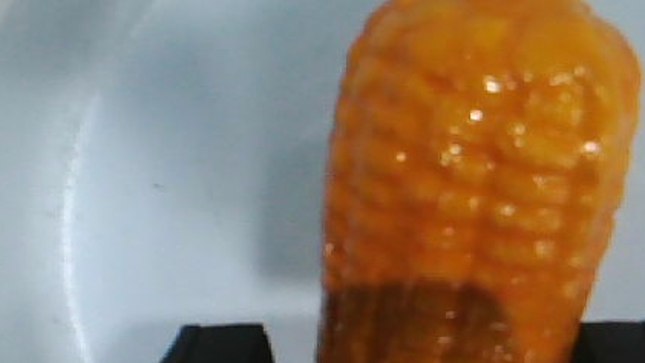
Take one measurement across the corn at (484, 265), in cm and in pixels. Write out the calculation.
True size ≈ 3.6 cm
Edges: (325, 239), (591, 284)
Size in pixels = √((591 - 325)² + (284 - 239)²) = 270 px
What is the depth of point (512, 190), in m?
0.090
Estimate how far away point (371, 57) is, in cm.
9.3
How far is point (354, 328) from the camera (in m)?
0.100
